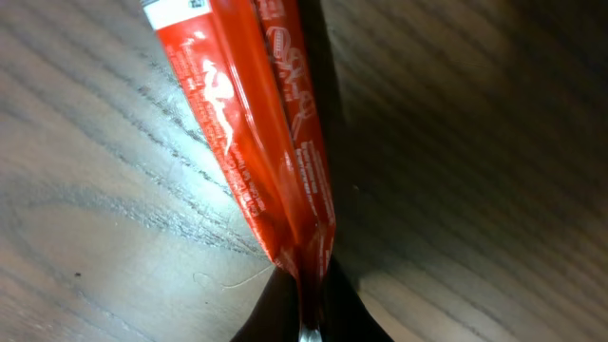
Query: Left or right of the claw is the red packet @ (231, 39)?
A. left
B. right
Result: A. left
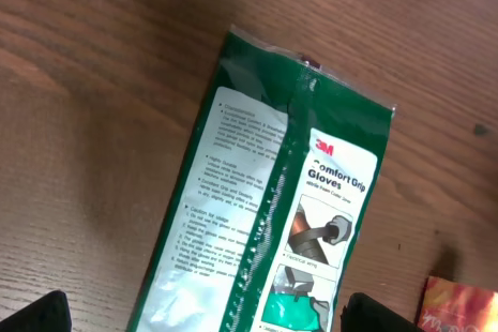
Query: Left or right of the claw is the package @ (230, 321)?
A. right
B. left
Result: A. right
